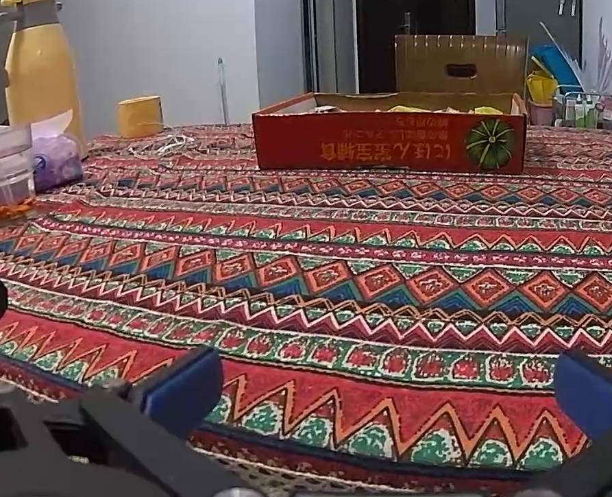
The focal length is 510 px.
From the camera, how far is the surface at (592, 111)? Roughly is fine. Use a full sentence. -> From the viewpoint of this photo, the surface at (592, 111) is 1.9 m away.
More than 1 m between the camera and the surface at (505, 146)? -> No.
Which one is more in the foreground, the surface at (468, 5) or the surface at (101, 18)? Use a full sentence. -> Of the surface at (468, 5) and the surface at (101, 18), the lower depth value goes to the surface at (101, 18).
